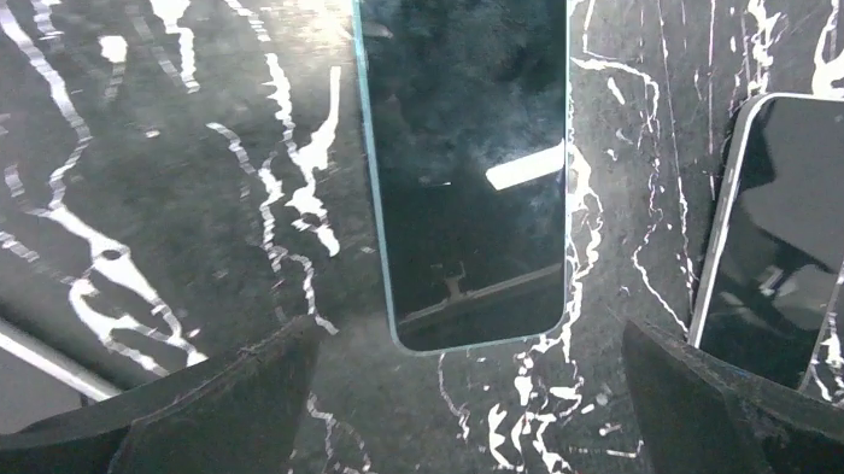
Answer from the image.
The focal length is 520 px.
[request] How far does the hand have to reach forward to get level with the phone near x=458, y=33 in inches?
[reply] 3.6
